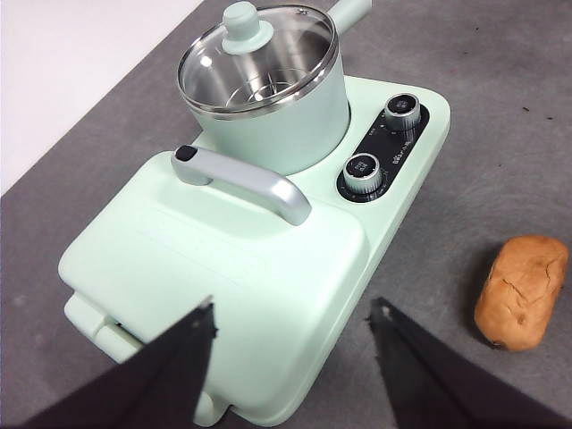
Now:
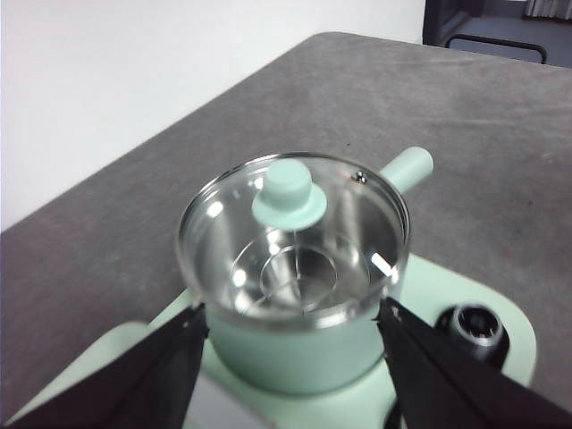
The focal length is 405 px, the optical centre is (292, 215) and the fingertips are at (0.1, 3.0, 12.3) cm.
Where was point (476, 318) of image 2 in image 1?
[401, 102]
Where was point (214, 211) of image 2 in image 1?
[205, 63]
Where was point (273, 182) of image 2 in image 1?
[229, 18]
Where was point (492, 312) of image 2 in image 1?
[412, 95]
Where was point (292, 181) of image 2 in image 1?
[243, 14]
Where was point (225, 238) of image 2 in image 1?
[218, 83]
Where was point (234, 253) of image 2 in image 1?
[227, 95]
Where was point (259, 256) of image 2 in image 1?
[246, 96]
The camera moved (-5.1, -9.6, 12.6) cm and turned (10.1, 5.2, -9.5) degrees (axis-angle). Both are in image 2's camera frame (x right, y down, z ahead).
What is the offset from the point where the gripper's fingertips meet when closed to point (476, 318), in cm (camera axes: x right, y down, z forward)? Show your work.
In image 1: (401, 102)
Lens distortion: small
With the camera's turn undone = (401, 102) rotated by (-10.1, -5.2, 9.5) degrees = (370, 193)
Disparity in y = 193 - 318 = -125 px
Pixels from centre = 193 - 215 = -22 px
Depth = (focal length * move down - pixels from centre * move ahead) / disparity = (405 * (-9.6) - (-22) * 12.6) / (-125) = (-3888 - (-277.2)) / (-125) = -3610.8 / (-125) = 28.9 cm
Right of the camera = (x - centre x) * depth / focal length = (476 - 292) * 28.9 / 405 = 13.1 cm
Down from the camera = (y - centre y) * depth / focal length = (318 - 215) * 28.9 / 405 = 7.3 cm
Offset = (right, down, depth) - fingertips = (13.1, 7.3, 28.9) - (0.1, 3.0, 12.3) = (13.0, 4.3, 16.6) cm
Between the fingers? no
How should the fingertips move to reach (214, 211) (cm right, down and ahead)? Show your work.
In image 1: (205, 63)
Lens distortion: small
With the camera's turn undone = (205, 63) rotated by (-10.1, -5.2, 9.5) degrees = (191, 123)
Disparity in y = 123 - 211 = -88 px
Pixels from centre = 123 - 215 = -92 px
Depth = (focal length * move down - pixels from centre * move ahead) / disparity = (405 * (-9.6) - (-92) * 12.6) / (-88) = (-3888 - (-1159.2)) / (-88) = -2728.8 / (-88) = 31.0 cm
Right of the camera = (x - centre x) * depth / focal length = (214 - 292) * 31.0 / 405 = -6.0 cm
Down from the camera = (y - centre y) * depth / focal length = (211 - 215) * 31.0 / 405 = -0.3 cm
Offset = (right, down, depth) - fingertips = (-6.0, -0.3, 31.0) - (0.1, 3.0, 12.3) = (-6.1, -3.3, 18.7) cm
Between the fingers? no
